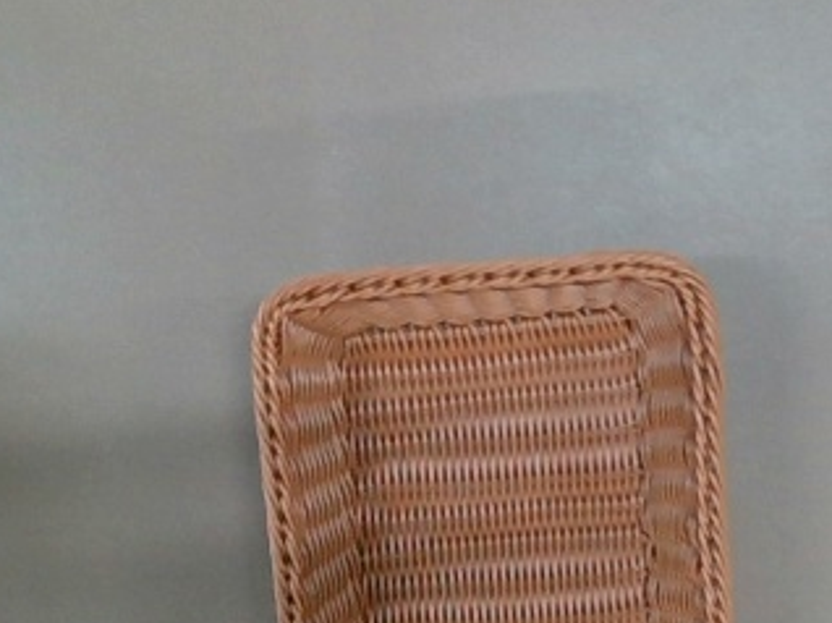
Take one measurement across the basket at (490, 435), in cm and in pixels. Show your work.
Actual size ≈ 23.9 cm
Edges: (278, 586), (722, 552)
Size in pixels = √((722 − 278)² + (586 − 552)²) = 445 px
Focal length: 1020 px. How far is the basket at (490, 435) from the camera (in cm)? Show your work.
Distance = focal length × actual size ÷ size in pixels = 1020 × 23.9 ÷ 445 = 54.8 cm
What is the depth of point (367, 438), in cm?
58.5
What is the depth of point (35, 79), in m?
0.57
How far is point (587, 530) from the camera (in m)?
0.59
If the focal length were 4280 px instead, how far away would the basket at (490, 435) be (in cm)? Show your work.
Distance = focal length × actual size ÷ size in pixels = 4280 × 23.9 ÷ 445 = 229.9 cm
